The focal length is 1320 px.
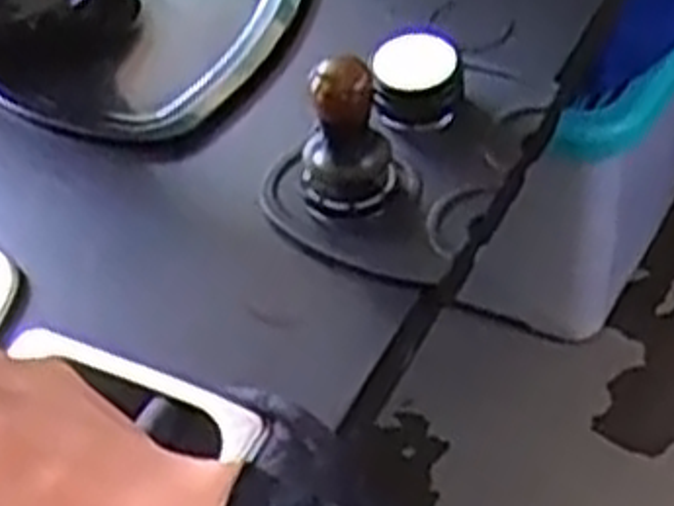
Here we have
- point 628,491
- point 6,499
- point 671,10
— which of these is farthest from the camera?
point 628,491

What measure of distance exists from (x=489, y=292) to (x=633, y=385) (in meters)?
0.251

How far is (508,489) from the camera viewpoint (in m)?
1.830

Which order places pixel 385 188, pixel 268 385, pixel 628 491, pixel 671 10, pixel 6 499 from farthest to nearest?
pixel 628 491 → pixel 671 10 → pixel 385 188 → pixel 268 385 → pixel 6 499

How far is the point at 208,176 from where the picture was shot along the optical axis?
90.4 cm

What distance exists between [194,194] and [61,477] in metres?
0.564

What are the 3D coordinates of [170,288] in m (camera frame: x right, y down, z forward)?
(-0.103, 0.022, 0.830)

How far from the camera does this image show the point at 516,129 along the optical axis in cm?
88.4

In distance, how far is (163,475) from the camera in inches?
13.69

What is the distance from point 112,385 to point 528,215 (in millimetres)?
1029

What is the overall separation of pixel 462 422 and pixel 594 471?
7.73 inches

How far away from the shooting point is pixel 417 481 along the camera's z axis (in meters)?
1.833

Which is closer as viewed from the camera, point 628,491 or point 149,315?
point 149,315

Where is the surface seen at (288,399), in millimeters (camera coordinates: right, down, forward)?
(-27, 83, 747)

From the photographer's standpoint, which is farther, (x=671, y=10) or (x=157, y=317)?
(x=671, y=10)

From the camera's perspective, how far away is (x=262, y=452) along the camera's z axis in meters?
0.733

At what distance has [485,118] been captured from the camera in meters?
0.878

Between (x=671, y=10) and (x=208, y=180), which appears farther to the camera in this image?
(x=671, y=10)

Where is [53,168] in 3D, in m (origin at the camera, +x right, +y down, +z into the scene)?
(-0.190, -0.056, 0.900)

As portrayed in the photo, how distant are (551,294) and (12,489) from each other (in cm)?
154.4

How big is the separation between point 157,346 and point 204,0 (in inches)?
14.01

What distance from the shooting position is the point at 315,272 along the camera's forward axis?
32.10 inches

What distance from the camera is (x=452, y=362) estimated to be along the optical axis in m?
1.861
